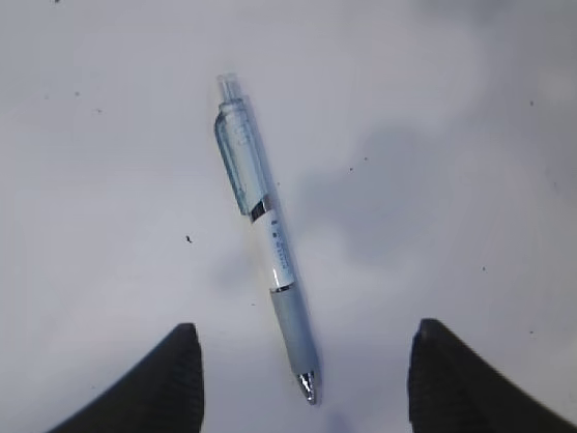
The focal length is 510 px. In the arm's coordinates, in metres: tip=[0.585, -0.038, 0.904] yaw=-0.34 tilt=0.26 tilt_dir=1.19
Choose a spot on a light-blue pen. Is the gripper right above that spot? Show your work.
Light-blue pen: at (264, 224)
Spot straight below the gripper: (295, 243)
Gap right in the image ≈ -0.013 m
Gap up in the image ≈ 0.010 m
Image right, in the arm's axes = (cos(yaw), sin(yaw)) = (cos(-0.34), sin(-0.34)) = (0.943, -0.333)
Image up, in the arm's axes = (-sin(yaw), cos(yaw)) = (0.333, 0.943)
Move = gap right × image right + gap up × image up = -0.013 × (0.943, -0.333) + 0.010 × (0.333, 0.943) = (-0.009, 0.014) m
Goal = tip + move = (0.585, -0.038) + (-0.009, 0.014) = (0.576, -0.024) m
Distance to move = √((-0.009)² + 0.014²) = 0.017 m
Lined up (within 0.02 m)? 0.017 < 0.02, so yes
